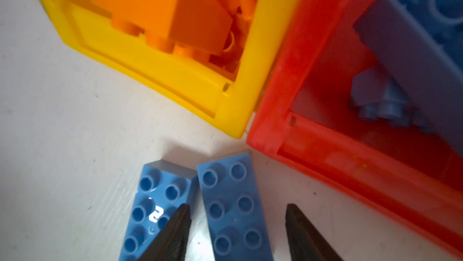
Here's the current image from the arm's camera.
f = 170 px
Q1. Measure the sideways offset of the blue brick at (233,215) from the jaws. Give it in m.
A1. 0.003 meters to the left

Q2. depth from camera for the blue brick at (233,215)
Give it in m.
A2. roughly 0.094 meters

